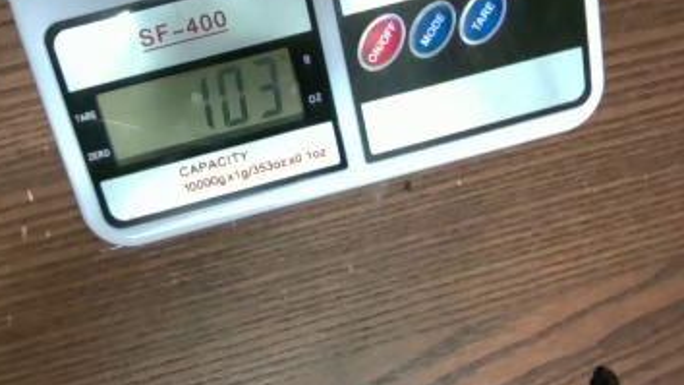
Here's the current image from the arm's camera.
Report the longest visible dimension of the display.
Options: 0.051 meters | 0.225 meters | 0.108 meters | 0.471 meters
-> 0.051 meters
From this vantage point, how far off is the display?
Options: 0.022 meters | 0.166 meters | 0.043 meters | 0.085 meters
-> 0.166 meters
Guess how far the scale is from the lens.
Options: 0.088 meters | 0.162 meters
-> 0.162 meters
Is the display's width bigger than 0.03 meters?
Options: No | Yes
-> No
